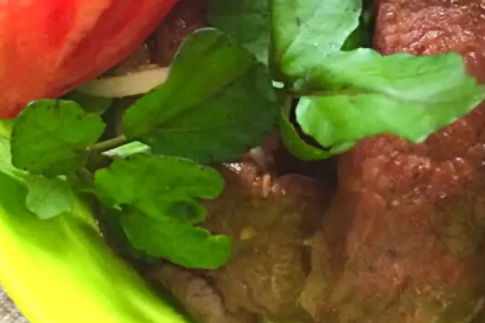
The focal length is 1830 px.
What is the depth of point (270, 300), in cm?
33.6
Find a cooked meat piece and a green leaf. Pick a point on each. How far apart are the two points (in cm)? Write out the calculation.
Cooked meat piece: pixel (441, 182), depth ≈ 32.9 cm
Green leaf: pixel (384, 96), depth ≈ 29.6 cm
Difference in the image plane ≈ 1.9 cm
Depth difference = 32.9 - 29.6 = 3.3 cm
Straight-line distance = sqrt(difference in the image plane^2 + depth difference^2) = sqrt(1.9^2 + 3.3^2) = 3.8 cm
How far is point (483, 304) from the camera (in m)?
0.34
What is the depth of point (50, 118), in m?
0.30
